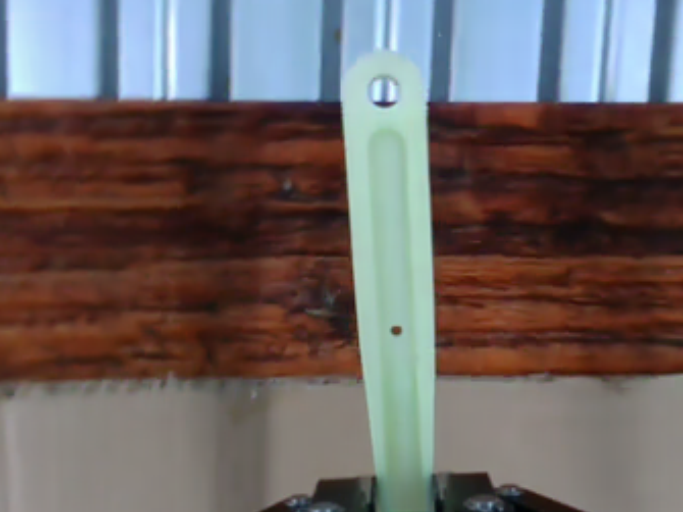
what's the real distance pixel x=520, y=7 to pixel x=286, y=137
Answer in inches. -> 3.8
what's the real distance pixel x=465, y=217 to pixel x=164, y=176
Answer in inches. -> 4.4
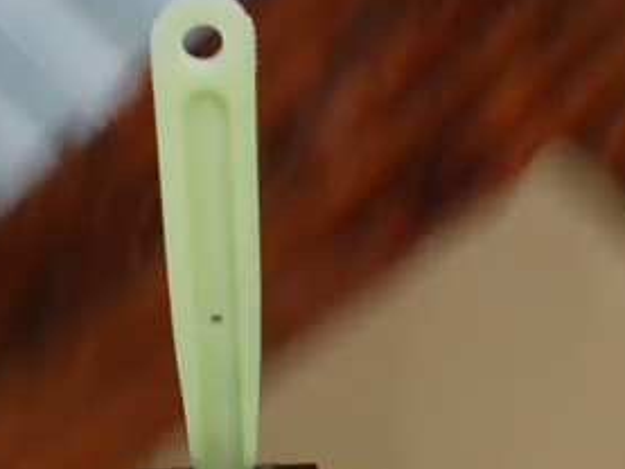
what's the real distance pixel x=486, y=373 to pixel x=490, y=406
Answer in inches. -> 0.5
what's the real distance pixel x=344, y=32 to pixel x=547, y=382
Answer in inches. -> 5.5
